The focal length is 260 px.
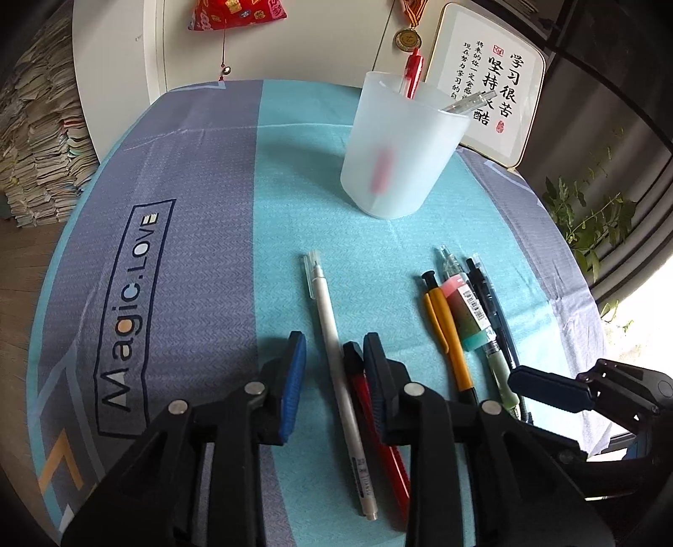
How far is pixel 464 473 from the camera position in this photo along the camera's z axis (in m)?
0.102

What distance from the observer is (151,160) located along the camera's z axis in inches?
7.08

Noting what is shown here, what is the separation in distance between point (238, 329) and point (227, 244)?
5.7 centimetres

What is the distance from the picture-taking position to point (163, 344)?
0.365 feet

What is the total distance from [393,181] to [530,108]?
35.3 cm

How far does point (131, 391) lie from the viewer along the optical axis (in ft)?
0.300

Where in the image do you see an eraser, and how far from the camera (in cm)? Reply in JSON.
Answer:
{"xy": [467, 312], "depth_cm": 14.3}

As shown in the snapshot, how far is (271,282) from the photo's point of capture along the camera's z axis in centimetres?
14.6

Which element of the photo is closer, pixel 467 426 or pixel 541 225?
pixel 467 426

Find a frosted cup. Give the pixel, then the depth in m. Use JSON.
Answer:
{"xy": [400, 147], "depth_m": 0.140}

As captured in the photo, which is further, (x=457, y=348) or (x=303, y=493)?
(x=457, y=348)

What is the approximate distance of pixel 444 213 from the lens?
0.707 ft

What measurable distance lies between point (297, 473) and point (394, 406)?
0.068 m

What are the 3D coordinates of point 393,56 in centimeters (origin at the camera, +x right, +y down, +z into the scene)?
(13.6, -53.5, 45.4)

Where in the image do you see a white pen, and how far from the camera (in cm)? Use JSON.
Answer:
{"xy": [326, 303], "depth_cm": 13.9}

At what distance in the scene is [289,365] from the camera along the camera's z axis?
0.094 m

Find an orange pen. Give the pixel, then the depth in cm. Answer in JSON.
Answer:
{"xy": [448, 333], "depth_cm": 14.4}

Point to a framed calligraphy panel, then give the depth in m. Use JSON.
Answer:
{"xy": [492, 84], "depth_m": 0.254}

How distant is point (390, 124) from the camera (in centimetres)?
13.1

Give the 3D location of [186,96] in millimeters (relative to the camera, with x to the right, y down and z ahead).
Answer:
(-223, -261, 262)

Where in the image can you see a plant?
[587, 235]

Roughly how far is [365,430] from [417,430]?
5.9cm

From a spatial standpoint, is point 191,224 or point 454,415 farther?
point 191,224
